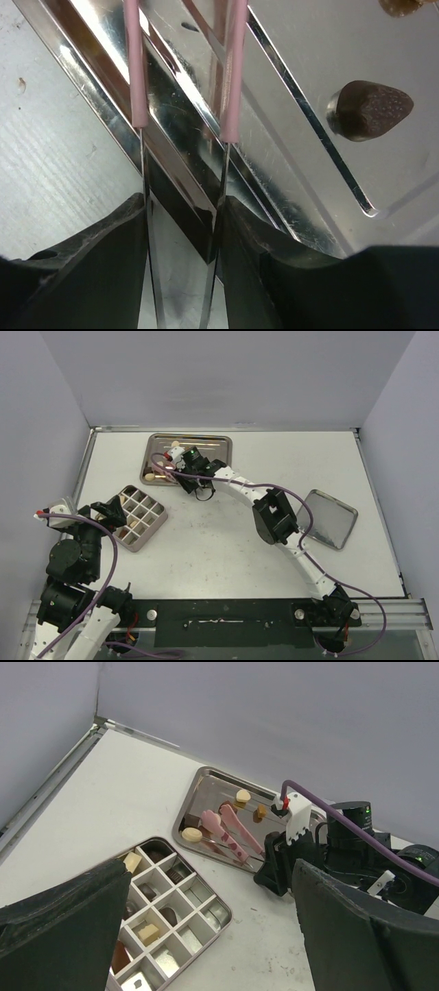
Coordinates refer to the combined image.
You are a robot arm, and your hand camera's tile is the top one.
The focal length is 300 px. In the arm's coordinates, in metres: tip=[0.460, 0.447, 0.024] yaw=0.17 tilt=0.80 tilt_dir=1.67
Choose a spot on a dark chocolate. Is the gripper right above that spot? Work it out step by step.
Dark chocolate: at (372, 110)
Spot straight below the gripper: (182, 199)
Offset right in the image ≈ 0.093 m
Offset up in the image ≈ 0.046 m
Image right, in the arm's axes = (cos(yaw), sin(yaw)) = (cos(0.17), sin(0.17)) = (0.986, 0.169)
Image up, in the arm's axes = (-sin(yaw), cos(yaw)) = (-0.169, 0.986)
Move = offset right × image right + offset up × image up = 0.093 × (0.986, 0.169) + 0.046 × (-0.169, 0.986) = (0.084, 0.061) m
Target = tip + move = (0.460, 0.447) + (0.084, 0.061) = (0.544, 0.508) m
Length of the move = √(0.084² + 0.061²) = 0.104 m
Lined up (within 0.02 m)? 0.104 ≥ 0.02, so no
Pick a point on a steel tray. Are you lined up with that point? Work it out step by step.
Steel tray: at (121, 134)
Spot straight below the gripper: (182, 199)
Offset right in the image ≈ -0.030 m
Offset up in the image ≈ 0.033 m
Image right, in the arm's axes = (cos(yaw), sin(yaw)) = (cos(0.17), sin(0.17)) = (0.986, 0.169)
Image up, in the arm's axes = (-sin(yaw), cos(yaw)) = (-0.169, 0.986)
Move = offset right × image right + offset up × image up = -0.030 × (0.986, 0.169) + 0.033 × (-0.169, 0.986) = (-0.035, 0.027) m
Target = tip + move = (0.460, 0.447) + (-0.035, 0.027) = (0.425, 0.474) m
Length of the move = √((-0.035)² + 0.027²) = 0.044 m
Lined up (within 0.02 m)? 0.044 ≥ 0.02, so no
